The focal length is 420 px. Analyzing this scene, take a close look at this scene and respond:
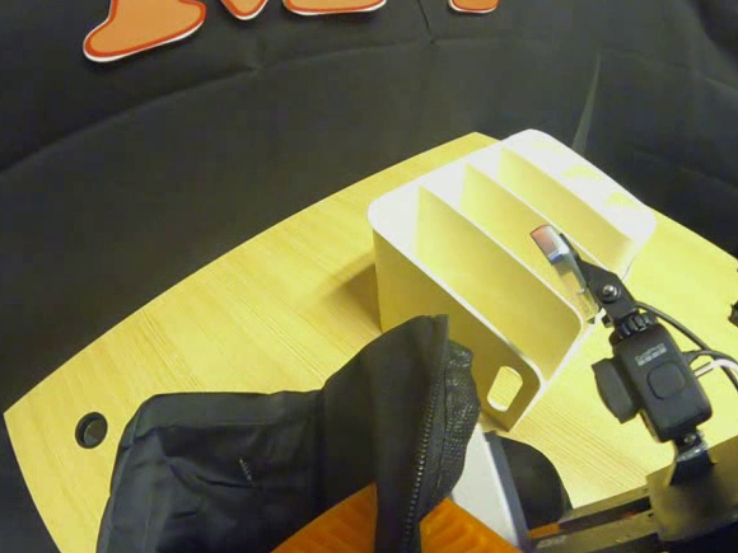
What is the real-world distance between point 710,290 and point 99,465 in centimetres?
103.2

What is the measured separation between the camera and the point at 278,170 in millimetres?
596

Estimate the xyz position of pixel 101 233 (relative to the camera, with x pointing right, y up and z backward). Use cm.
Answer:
(-33.8, 7.5, -43.5)

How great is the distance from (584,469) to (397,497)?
408mm

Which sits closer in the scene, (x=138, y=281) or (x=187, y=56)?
(x=187, y=56)

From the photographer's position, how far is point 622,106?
864 mm

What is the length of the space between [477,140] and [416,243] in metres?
0.49

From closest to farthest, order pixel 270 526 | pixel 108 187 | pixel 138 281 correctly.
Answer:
pixel 270 526
pixel 108 187
pixel 138 281

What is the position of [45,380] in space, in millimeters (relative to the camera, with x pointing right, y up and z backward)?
(-515, -160, -472)

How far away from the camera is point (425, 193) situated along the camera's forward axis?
0.45m

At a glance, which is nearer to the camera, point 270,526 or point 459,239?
point 270,526

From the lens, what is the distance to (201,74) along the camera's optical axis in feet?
1.28

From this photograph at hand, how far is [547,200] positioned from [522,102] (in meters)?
0.46

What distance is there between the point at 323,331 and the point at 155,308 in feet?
0.90

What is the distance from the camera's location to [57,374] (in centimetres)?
48.0

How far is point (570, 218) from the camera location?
495 mm

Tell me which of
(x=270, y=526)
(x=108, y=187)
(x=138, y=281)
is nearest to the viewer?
(x=270, y=526)

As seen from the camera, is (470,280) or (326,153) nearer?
(470,280)

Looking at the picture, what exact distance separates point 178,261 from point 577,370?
1.958 ft

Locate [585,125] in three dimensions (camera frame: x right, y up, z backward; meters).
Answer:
(0.579, 0.495, -0.935)

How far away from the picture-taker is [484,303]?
469 millimetres

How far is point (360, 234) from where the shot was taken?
2.170 ft

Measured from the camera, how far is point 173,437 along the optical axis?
341 millimetres
